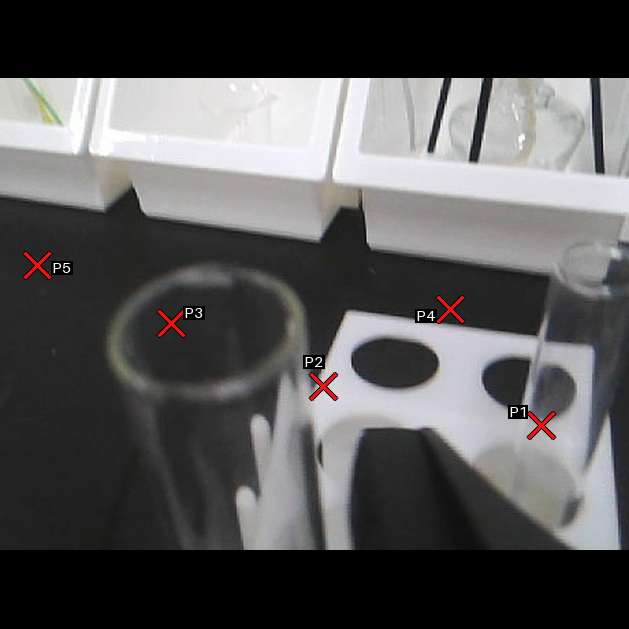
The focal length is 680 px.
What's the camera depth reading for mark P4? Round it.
35 cm or so.
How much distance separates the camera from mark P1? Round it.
Roughly 14 cm.
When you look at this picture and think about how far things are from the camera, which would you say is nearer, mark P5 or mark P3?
Mark P3 sits closer.
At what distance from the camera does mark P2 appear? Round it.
Roughly 18 cm.
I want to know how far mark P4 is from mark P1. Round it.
I get 22 cm.
